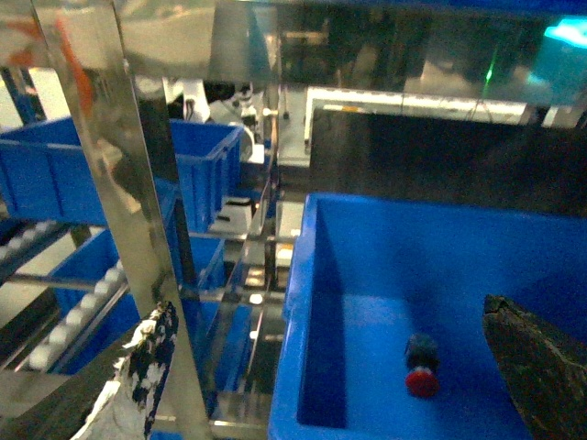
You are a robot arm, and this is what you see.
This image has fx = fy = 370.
[INFO] the red button at (423, 368) left or right of hand: right
[INFO] the big blue bin at (308, 302) lateral offset from jaws (mm; positive means right): -2
[INFO] the red button at (423, 368) up/down from approach axis (gripper frame) (mm; positive means down): 292
